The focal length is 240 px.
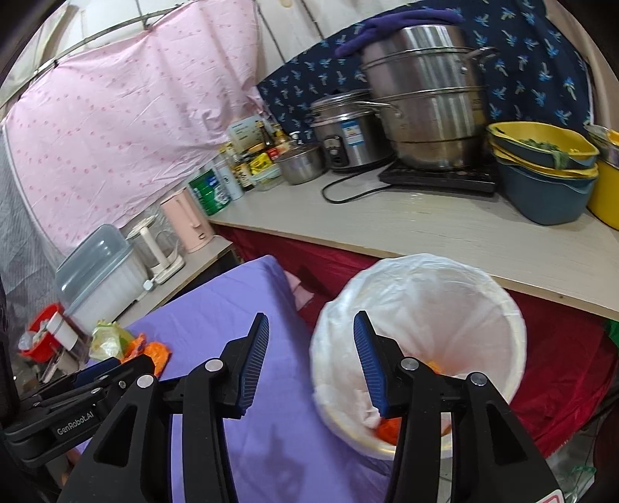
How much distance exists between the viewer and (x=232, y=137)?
1.070 metres

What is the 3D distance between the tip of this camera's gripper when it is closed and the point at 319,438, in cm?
18.6

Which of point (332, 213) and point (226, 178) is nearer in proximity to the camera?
point (332, 213)

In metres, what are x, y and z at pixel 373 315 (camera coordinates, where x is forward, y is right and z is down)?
(0.339, 0.092, 0.081)

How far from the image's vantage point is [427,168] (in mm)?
447

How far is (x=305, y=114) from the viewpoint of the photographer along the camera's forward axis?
3.356ft

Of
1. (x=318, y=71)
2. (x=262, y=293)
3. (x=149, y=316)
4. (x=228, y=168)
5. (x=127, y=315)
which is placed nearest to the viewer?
(x=262, y=293)

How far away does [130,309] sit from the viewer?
0.701 m

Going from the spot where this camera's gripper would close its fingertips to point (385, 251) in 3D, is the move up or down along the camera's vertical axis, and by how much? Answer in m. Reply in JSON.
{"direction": "up", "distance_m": 0.051}

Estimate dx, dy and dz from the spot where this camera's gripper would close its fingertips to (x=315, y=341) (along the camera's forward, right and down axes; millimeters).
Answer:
(156, 4, 64)

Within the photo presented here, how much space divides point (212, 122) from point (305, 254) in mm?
866

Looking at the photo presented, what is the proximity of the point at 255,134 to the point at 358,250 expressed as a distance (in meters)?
1.031

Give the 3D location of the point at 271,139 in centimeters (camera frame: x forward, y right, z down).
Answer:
(107.2, -19.8, -59.7)

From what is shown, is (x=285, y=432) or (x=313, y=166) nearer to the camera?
(x=285, y=432)

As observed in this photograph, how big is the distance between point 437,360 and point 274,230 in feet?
1.560

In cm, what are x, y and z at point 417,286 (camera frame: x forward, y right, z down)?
(32.5, 15.6, 3.9)

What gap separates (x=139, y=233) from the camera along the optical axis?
0.691 meters

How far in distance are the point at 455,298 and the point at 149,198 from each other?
112.4 centimetres

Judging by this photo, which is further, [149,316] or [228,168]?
[228,168]

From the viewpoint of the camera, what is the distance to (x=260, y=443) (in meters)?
0.222

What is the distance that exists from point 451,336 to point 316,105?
72.1 centimetres

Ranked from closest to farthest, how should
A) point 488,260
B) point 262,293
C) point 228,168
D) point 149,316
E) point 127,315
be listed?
1. point 488,260
2. point 262,293
3. point 149,316
4. point 127,315
5. point 228,168

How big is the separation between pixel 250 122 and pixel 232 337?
3.741 ft

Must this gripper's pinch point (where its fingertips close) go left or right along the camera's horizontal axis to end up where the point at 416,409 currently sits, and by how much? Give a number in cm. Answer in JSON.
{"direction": "right", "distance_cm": 3.0}

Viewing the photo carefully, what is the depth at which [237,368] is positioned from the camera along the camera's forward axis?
0.078m

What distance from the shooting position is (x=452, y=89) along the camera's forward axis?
29.6cm

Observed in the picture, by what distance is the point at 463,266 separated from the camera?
0.265m
